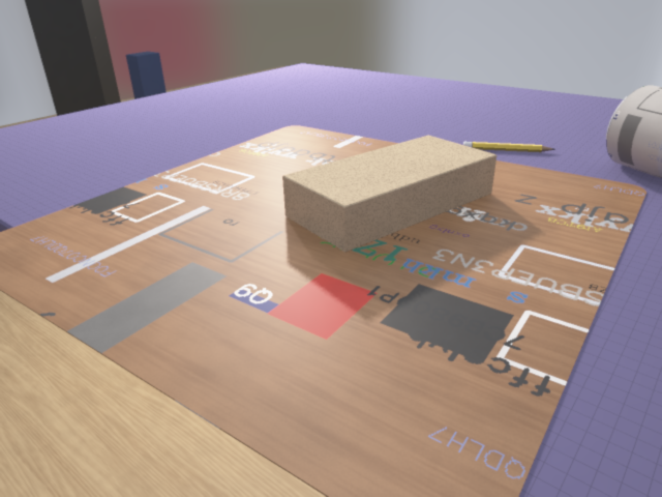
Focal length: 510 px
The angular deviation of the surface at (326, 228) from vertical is 0 deg.
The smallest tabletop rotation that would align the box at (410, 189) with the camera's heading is 53 deg.
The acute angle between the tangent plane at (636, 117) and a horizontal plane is 63 deg.
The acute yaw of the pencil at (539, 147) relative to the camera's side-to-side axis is 13 deg.
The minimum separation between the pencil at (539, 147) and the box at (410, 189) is 0.081 m.
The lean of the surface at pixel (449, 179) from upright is 0 deg.
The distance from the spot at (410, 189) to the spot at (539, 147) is 0.233 m.
